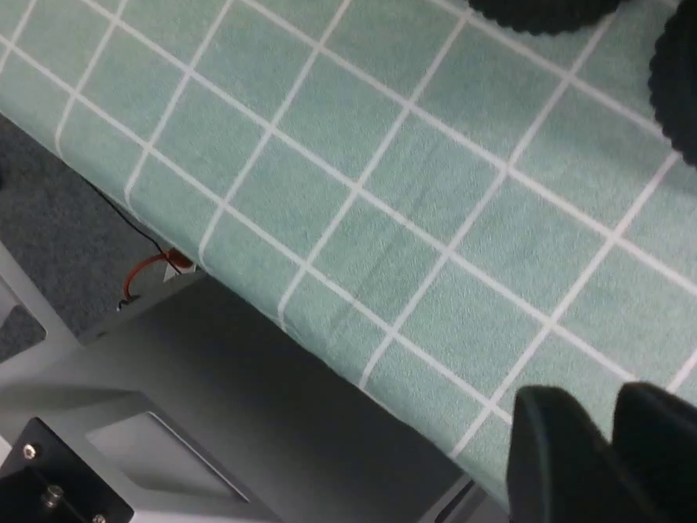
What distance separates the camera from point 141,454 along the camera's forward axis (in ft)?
1.600

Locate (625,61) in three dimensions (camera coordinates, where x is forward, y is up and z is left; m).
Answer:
(0.279, 0.075, -0.104)

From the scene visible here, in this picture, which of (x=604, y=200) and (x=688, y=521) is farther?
(x=604, y=200)

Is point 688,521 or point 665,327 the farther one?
point 665,327

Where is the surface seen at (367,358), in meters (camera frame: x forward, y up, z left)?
(0.304, -0.041, -0.008)

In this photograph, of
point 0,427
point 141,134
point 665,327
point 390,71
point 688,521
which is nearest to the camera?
point 688,521

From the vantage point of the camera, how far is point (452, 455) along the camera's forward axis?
0.300 metres

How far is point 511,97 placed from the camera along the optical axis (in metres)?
0.289

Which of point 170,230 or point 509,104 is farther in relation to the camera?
point 170,230

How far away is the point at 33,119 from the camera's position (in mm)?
351

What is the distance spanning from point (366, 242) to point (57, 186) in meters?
1.106

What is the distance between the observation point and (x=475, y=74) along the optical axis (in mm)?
293

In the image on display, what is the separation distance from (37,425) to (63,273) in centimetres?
98.7

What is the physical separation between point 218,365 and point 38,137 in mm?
347

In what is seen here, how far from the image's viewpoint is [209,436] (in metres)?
0.578

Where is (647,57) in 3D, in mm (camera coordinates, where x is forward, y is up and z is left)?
(277, 76, -112)

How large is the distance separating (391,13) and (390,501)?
44.5 cm

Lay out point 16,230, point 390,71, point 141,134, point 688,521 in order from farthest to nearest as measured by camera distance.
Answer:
point 16,230, point 141,134, point 390,71, point 688,521

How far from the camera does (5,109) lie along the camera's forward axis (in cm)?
35.9

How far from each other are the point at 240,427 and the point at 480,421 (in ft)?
1.155

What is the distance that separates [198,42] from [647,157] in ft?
0.644

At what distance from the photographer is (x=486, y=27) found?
0.957 feet

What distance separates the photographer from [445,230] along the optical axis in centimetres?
29.6
